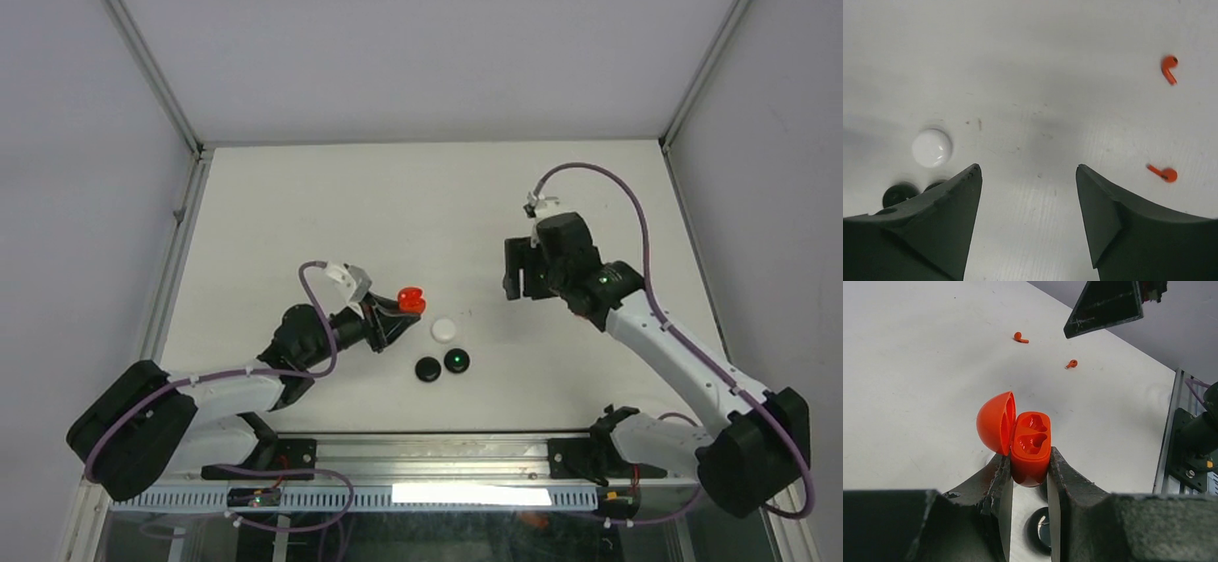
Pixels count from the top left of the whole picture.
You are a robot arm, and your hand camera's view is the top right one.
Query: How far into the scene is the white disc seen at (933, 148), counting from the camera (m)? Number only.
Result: 0.278
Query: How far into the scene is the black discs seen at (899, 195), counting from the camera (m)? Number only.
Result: 0.291
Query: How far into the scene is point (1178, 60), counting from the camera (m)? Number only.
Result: 0.249
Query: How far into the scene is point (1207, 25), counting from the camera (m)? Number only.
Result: 0.242
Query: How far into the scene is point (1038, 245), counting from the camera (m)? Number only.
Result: 0.294
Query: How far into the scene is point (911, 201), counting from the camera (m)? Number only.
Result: 0.087
